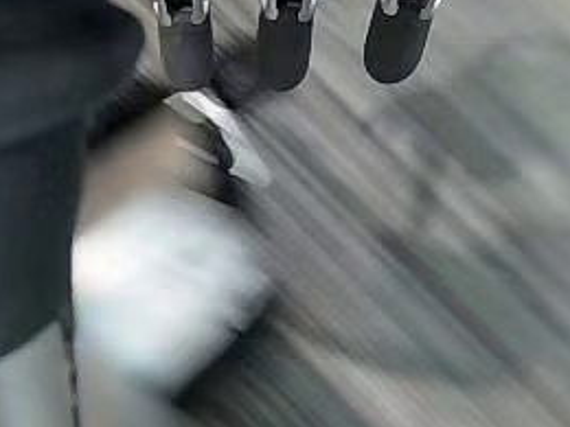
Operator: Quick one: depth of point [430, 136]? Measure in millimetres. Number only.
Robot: 558
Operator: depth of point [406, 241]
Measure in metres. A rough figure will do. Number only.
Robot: 0.56
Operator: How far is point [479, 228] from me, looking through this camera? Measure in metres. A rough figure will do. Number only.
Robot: 0.55
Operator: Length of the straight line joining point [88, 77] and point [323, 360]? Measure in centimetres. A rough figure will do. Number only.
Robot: 52
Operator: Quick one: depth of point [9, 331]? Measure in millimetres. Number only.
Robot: 66
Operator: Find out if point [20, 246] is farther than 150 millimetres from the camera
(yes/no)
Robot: no
